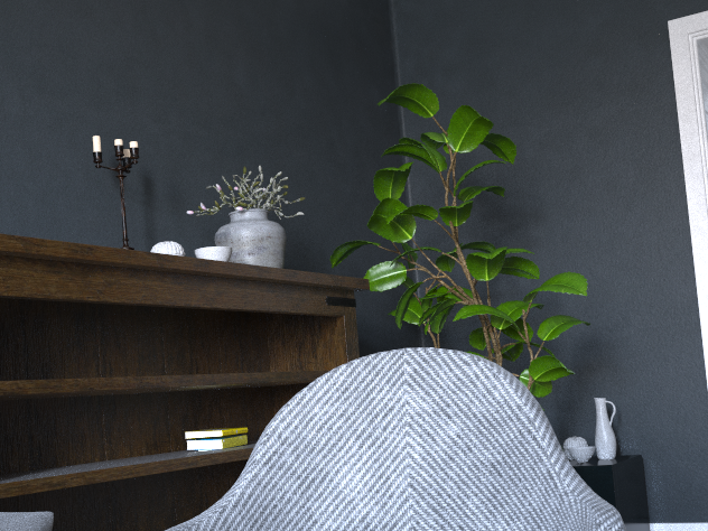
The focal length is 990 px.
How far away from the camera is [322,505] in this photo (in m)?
1.52

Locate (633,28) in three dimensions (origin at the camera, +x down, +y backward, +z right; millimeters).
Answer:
(-1066, -4582, 1262)

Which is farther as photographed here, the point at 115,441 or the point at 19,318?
the point at 115,441

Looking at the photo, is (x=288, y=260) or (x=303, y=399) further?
(x=288, y=260)

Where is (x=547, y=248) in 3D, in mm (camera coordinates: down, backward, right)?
(-80, -4705, 910)

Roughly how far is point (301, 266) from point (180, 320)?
890mm

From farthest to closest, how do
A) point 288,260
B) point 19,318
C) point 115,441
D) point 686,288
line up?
point 686,288 → point 288,260 → point 115,441 → point 19,318

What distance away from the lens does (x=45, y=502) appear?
108 inches

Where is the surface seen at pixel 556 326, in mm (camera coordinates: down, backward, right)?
(224, -3628, 738)

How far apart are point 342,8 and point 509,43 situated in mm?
823

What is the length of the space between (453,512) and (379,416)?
7.5 inches

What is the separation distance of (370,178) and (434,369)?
3.26 metres

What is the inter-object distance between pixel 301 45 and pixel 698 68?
1.73m

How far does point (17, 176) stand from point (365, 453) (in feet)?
5.77

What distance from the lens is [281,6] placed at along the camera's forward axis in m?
4.30

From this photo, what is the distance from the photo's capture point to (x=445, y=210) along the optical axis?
3698 millimetres

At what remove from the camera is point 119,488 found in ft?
9.80

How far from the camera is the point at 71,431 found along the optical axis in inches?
113

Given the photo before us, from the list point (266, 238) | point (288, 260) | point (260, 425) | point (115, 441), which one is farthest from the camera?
point (288, 260)

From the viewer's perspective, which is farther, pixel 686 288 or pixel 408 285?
pixel 686 288

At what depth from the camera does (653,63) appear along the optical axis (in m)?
4.52

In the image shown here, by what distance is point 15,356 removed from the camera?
8.95 feet

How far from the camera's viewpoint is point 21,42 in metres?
2.99
